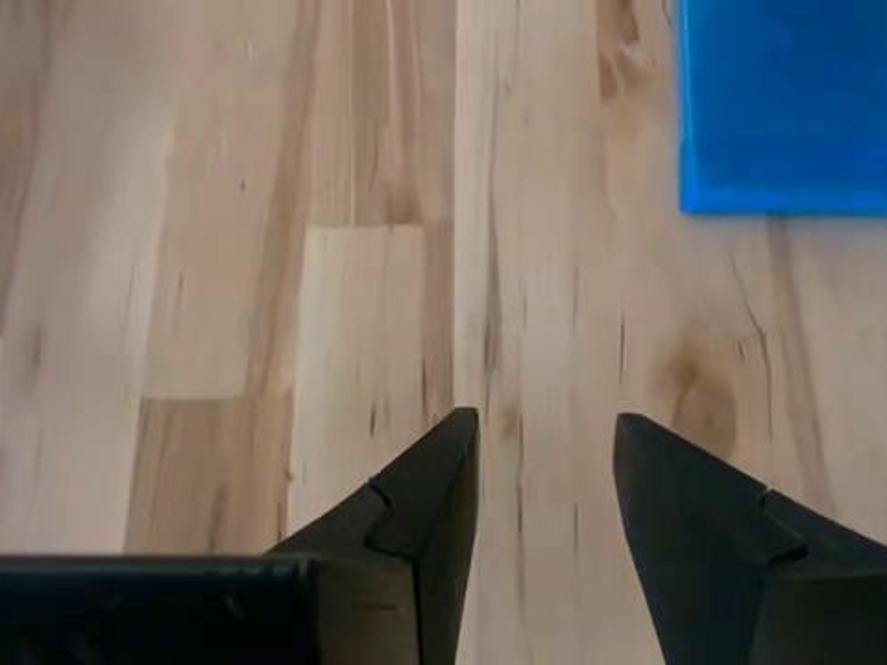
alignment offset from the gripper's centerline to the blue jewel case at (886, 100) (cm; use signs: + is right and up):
[9.7, 6.2]
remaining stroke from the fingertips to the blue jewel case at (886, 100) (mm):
84
